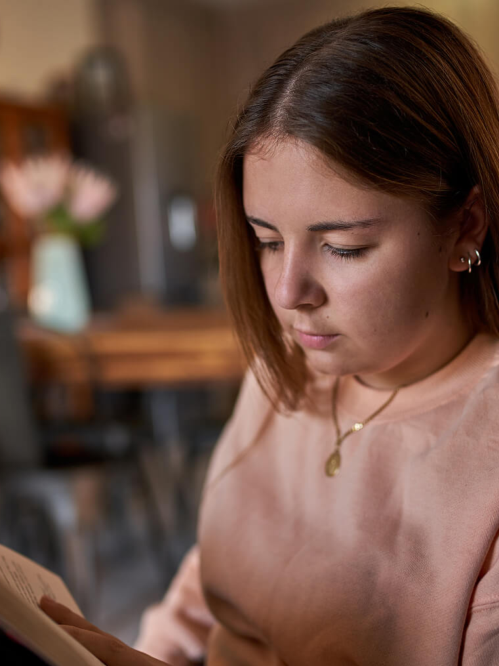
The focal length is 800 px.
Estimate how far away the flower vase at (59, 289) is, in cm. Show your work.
Edge pixels: (59, 232), (59, 331)
Real size ≈ 34.2 cm
Size in pixels = 331 - 232 = 99 px
Distance = focal length · real size / size in pixels = 800 · 34.2 / 99 = 276.4 cm
